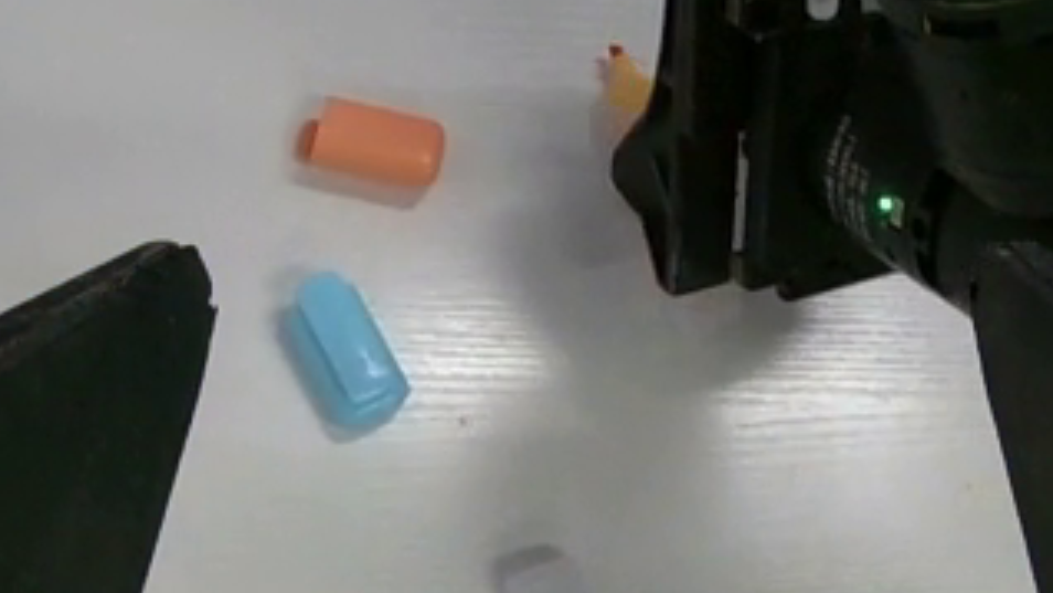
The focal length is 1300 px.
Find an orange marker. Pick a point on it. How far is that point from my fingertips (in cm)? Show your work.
Where the fingertips would meet: at (587, 266), depth ≈ 14.9 cm
Orange marker: at (369, 140), depth ≈ 40.4 cm
Ahead = object depth - fingertip depth = 40.4 - 14.9 = 25.5 cm
Right of the fingertips ≈ -7.8 cm
Down from the fingertips ≈ -1.1 cm
Straight-line distance = √(ahead² + right² + down²) = √(25.5² + (-7.8)² + (-1.1)²) = 26.7 cm
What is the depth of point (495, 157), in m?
0.432
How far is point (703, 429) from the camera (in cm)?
41.4
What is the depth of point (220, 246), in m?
0.391
